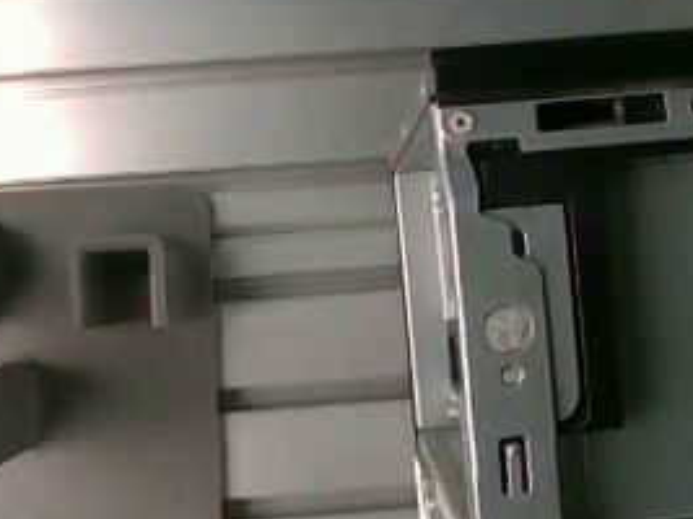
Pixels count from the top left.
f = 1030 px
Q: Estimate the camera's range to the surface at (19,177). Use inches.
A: 14.7
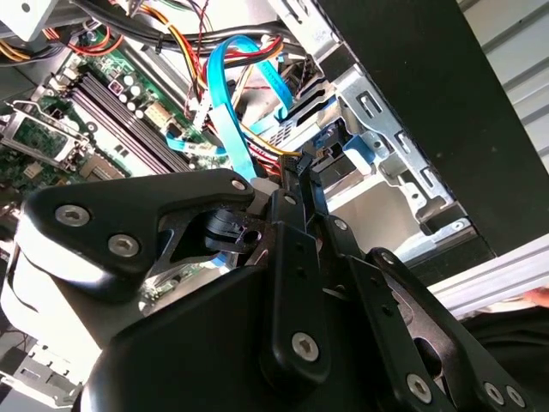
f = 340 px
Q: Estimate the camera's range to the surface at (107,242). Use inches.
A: 2.7
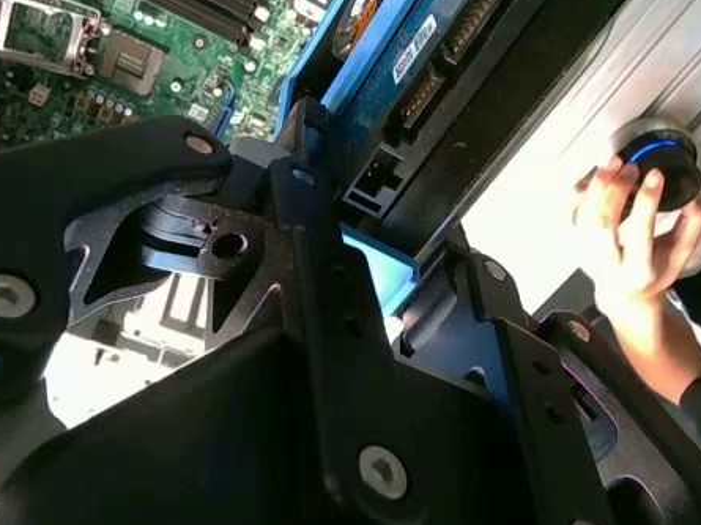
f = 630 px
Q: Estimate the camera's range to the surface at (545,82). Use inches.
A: 4.5
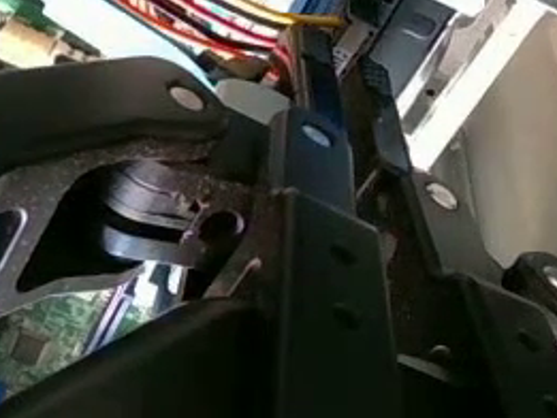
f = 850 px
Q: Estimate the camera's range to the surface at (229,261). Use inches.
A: 4.3
